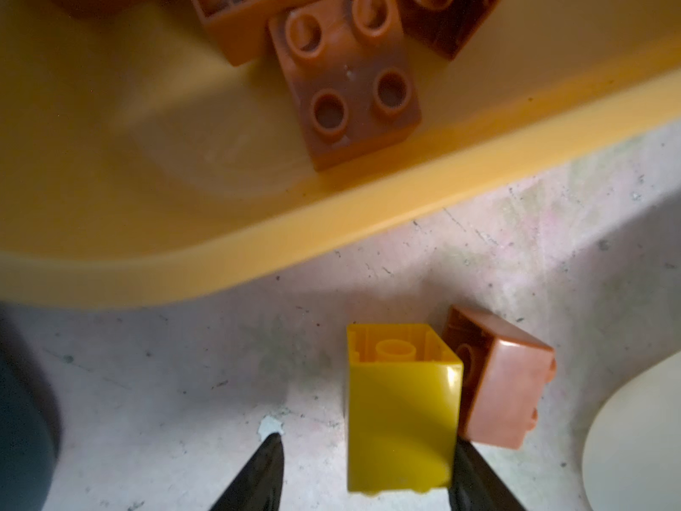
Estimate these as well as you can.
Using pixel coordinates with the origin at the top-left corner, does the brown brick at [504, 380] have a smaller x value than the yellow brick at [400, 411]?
No.
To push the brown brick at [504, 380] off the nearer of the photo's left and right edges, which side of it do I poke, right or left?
Left.
